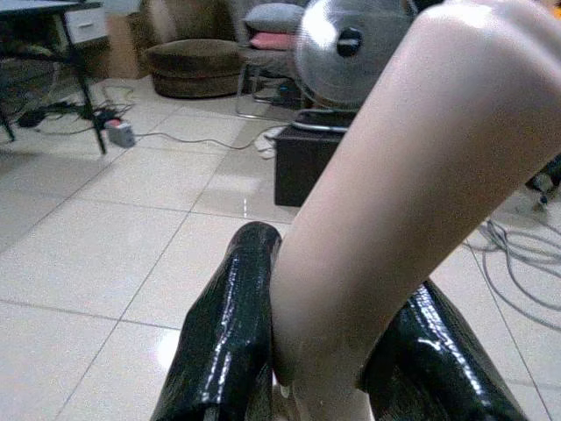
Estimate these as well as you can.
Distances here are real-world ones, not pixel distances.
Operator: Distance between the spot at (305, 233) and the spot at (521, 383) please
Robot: 100.2 cm
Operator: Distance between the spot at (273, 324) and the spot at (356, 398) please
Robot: 2.5 cm
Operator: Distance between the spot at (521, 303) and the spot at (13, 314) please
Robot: 135.0 cm
